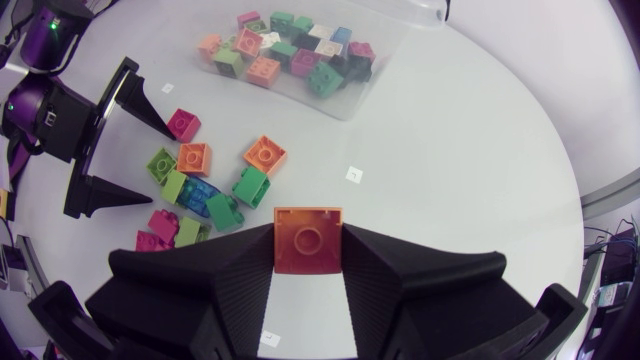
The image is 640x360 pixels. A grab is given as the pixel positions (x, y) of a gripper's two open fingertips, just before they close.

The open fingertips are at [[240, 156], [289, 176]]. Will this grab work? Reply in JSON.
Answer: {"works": true}

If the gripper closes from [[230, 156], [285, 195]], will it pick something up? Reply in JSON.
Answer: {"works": true}

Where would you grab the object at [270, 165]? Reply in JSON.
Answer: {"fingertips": [[236, 159], [280, 186]]}

